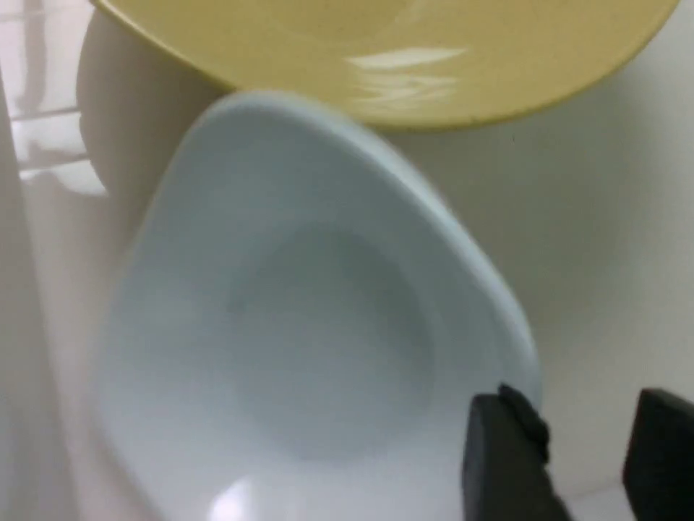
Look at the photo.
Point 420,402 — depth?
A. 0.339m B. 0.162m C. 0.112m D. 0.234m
D

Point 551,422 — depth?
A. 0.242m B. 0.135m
A

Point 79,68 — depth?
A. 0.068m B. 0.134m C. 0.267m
C

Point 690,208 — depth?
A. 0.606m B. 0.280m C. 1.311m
B

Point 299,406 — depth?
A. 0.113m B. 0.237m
B

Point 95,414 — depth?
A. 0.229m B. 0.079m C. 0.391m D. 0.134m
A

